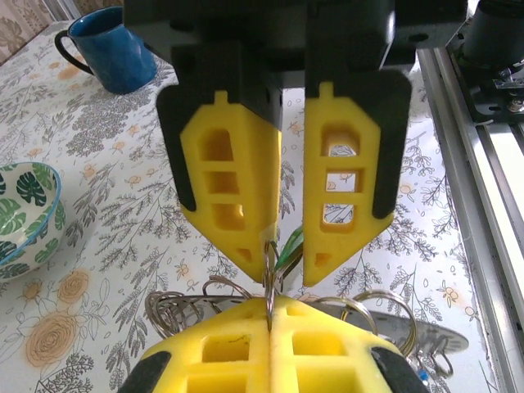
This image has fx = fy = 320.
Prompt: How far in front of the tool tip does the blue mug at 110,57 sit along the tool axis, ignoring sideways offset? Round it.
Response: about 37 cm

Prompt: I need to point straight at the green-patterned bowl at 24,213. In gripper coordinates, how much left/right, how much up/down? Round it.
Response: left 24 cm, down 8 cm

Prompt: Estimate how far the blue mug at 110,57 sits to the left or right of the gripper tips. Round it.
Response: left 20 cm

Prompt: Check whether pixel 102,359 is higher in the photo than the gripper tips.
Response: no

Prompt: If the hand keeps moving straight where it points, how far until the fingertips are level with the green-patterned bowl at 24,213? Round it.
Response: about 20 cm

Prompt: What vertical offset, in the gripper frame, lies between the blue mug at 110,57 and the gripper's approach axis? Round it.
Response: up 6 cm

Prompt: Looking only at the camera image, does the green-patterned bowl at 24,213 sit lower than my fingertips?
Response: no

